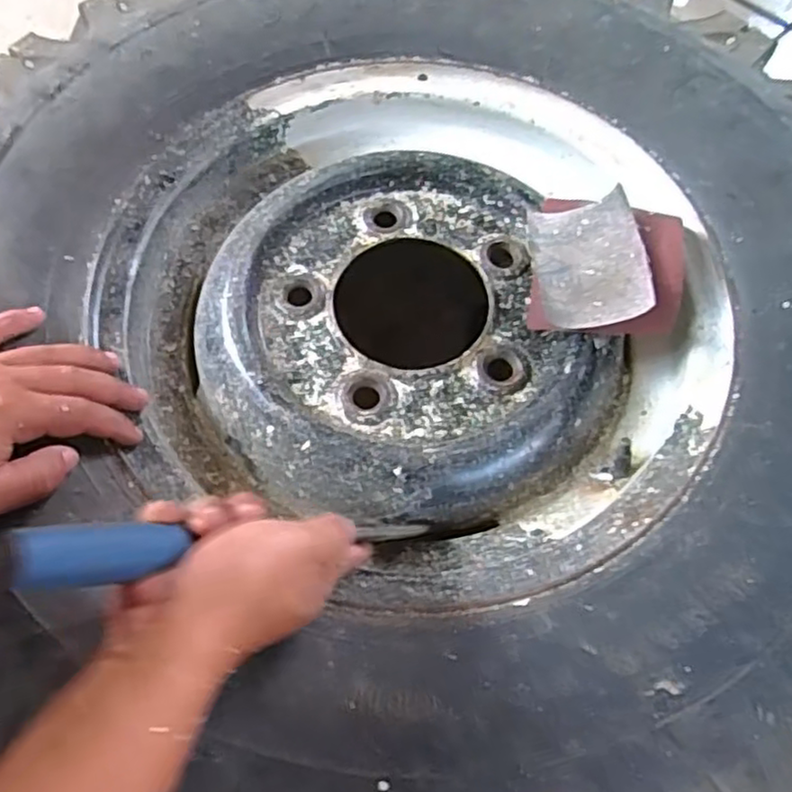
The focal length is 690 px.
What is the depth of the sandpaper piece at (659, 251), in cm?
48.9
